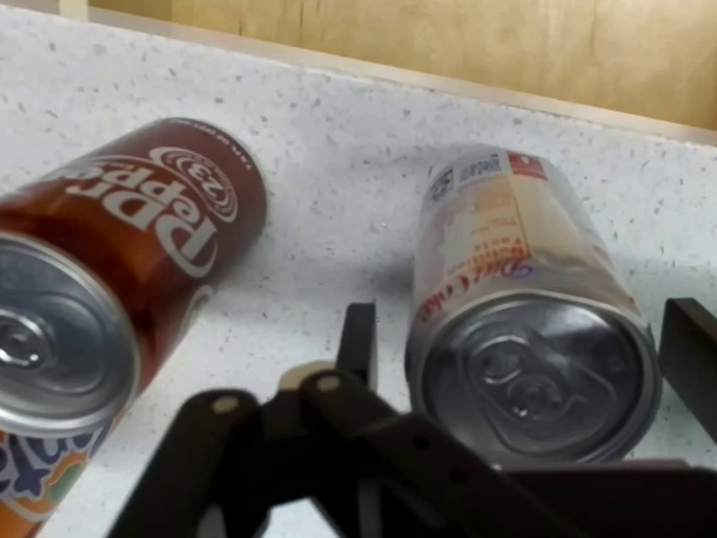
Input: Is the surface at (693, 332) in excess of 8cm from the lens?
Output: yes
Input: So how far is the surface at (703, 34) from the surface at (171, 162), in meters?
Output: 0.298m
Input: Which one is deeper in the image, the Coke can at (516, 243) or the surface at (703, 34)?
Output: the surface at (703, 34)
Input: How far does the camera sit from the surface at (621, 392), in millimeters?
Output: 136mm
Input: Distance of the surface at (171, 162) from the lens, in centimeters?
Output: 18.2cm
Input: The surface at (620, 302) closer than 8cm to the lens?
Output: no
